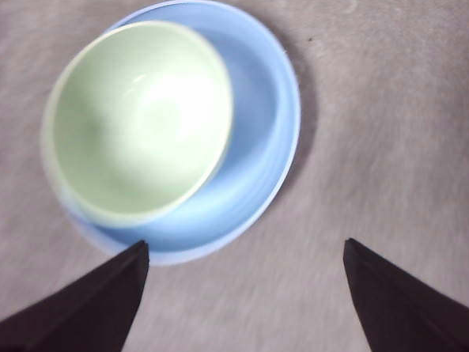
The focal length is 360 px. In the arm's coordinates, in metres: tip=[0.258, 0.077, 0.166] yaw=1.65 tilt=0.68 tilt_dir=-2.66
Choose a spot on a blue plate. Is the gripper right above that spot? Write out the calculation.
Blue plate: at (247, 183)
Spot straight below the gripper: (303, 254)
Error right in the image ≈ -0.040 m
Error up in the image ≈ 0.052 m
Image right, in the arm's axes = (cos(yaw), sin(yaw)) = (cos(1.65), sin(1.65)) = (-0.079, 0.997)
Image up, in the arm's axes = (-sin(yaw), cos(yaw)) = (-0.997, -0.079)
Move = error right · image right + error up · image up = -0.040 · (-0.079, 0.997) + 0.052 · (-0.997, -0.079) = (-0.049, -0.044) m
Goal = tip + move = (0.258, 0.077) + (-0.049, -0.044) = (0.209, 0.033) m
Length of the move = √((-0.049)² + (-0.044)²) = 0.066 m
Lined up (within 0.02 m)? 0.066 ≥ 0.02, so no
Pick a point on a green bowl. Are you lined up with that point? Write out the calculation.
Green bowl: at (138, 123)
Spot straight below the gripper: (303, 254)
Error right in the image ≈ -0.135 m
Error up in the image ≈ 0.106 m
Image right, in the arm's axes = (cos(yaw), sin(yaw)) = (cos(1.65), sin(1.65)) = (-0.079, 0.997)
Image up, in the arm's axes = (-sin(yaw), cos(yaw)) = (-0.997, -0.079)
Move = error right · image right + error up · image up = -0.135 · (-0.079, 0.997) + 0.106 · (-0.997, -0.079) = (-0.095, -0.143) m
Goal = tip + move = (0.258, 0.077) + (-0.095, -0.143) = (0.163, -0.066) m
Length of the move = √((-0.095)² + (-0.143)²) = 0.172 m
Lined up (within 0.02 m)? 0.172 ≥ 0.02, so no
